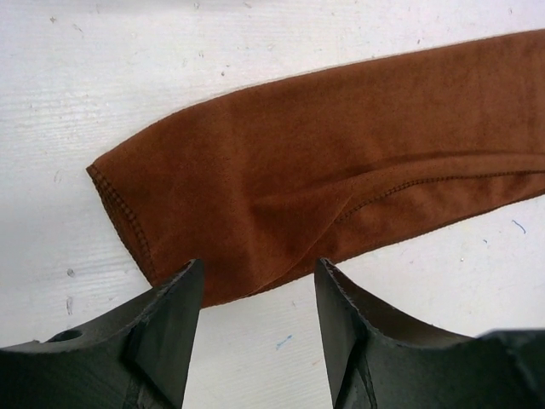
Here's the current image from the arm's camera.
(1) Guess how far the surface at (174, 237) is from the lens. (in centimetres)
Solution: 22.2 centimetres.
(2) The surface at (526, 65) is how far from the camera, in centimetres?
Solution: 29.6 centimetres.
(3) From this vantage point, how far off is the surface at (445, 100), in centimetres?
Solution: 27.6 centimetres.
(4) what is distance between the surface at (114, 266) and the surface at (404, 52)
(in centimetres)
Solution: 27.1 centimetres.
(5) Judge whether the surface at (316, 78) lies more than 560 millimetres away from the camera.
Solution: No.
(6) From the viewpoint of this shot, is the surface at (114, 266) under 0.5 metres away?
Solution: Yes.
